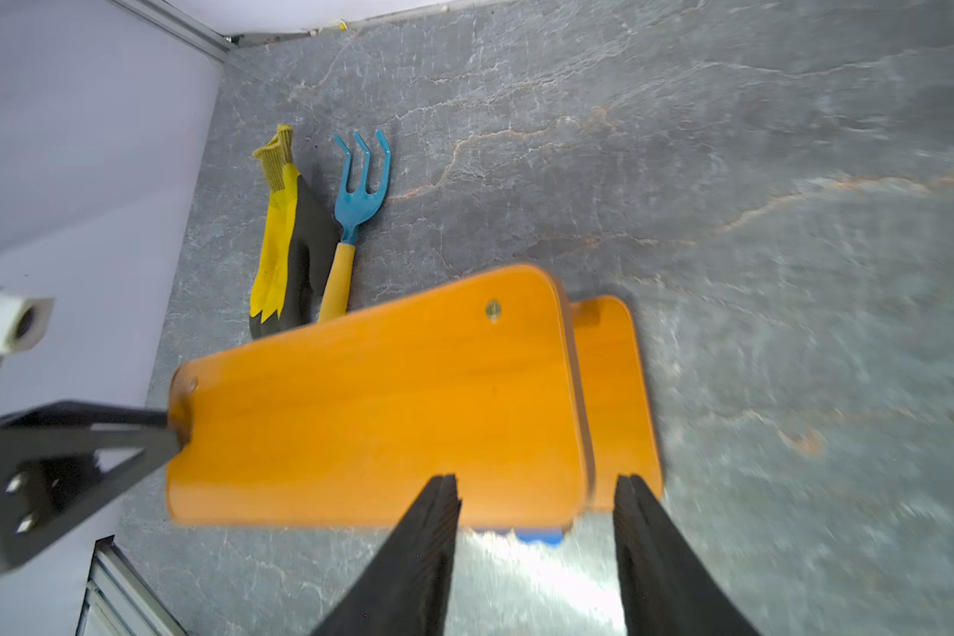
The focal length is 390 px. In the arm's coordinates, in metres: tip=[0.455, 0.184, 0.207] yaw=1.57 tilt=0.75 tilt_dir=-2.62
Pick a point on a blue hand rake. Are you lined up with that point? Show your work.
Blue hand rake: pixel (358, 195)
Going straight down, the gripper lands at: (596, 451)
Gap right in the picture ≈ -0.298 m
Gap up in the picture ≈ 0.187 m
Picture right, in the arm's axes = (cos(yaw), sin(yaw)) = (cos(1.57), sin(1.57)) = (0.001, 1.000)
Picture up, in the arm's axes = (-sin(yaw), cos(yaw)) = (-1.000, 0.001)
Move = gap right · picture right + gap up · picture up = -0.298 · (0.001, 1.000) + 0.187 · (-1.000, 0.001) = (-0.187, -0.298) m
Target = tip + move = (0.455, 0.184) + (-0.187, -0.298) = (0.268, -0.114) m
Length of the move = √((-0.187)² + (-0.298)²) = 0.352 m
Lined up (within 0.02 m)? 0.352 ≥ 0.02, so no
